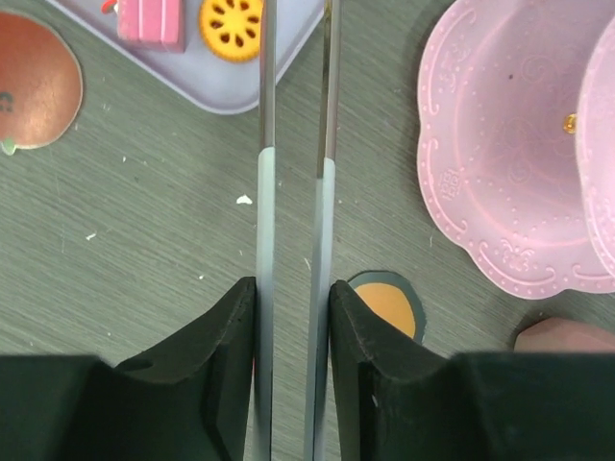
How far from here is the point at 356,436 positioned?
0.072 metres

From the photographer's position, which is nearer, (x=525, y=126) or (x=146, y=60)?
(x=146, y=60)

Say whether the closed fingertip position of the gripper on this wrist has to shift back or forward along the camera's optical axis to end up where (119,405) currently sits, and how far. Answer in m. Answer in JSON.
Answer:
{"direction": "back", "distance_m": 0.109}

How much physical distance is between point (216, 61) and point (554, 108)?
0.243 metres

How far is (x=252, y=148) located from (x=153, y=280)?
11.6 cm

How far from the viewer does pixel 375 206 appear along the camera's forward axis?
0.304 m

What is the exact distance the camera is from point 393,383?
4.6cm

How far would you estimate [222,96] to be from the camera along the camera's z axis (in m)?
0.270

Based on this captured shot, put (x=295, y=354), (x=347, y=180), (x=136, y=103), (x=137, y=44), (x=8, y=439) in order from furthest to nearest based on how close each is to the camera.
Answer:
(x=295, y=354) → (x=347, y=180) → (x=136, y=103) → (x=137, y=44) → (x=8, y=439)

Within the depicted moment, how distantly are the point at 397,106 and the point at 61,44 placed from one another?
0.219 m

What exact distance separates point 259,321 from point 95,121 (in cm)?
20.8

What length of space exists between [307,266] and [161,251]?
0.103 m

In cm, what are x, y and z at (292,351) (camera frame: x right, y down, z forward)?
(-1.1, 9.2, 31.7)

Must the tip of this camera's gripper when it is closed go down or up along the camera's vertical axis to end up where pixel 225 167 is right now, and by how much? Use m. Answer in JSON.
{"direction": "up", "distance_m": 0.063}

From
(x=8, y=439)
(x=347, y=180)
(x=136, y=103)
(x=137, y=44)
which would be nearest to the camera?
(x=8, y=439)

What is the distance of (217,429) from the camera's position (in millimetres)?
70

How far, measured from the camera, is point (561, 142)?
12.26 inches

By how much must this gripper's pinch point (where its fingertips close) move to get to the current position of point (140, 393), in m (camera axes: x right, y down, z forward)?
(-0.012, -0.003, -0.106)

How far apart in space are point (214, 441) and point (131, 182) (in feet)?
0.786

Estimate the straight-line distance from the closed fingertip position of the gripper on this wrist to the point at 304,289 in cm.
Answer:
16.1

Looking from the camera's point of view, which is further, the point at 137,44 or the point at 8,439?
the point at 137,44

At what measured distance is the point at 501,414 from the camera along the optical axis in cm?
3.1

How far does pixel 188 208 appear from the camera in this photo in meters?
0.284

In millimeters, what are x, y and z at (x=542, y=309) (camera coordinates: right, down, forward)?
(194, 65, 343)

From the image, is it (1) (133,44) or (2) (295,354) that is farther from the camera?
(2) (295,354)

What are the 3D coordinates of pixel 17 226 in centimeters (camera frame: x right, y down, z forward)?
(-19.2, -0.3, 26.9)

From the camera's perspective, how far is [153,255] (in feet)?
0.940
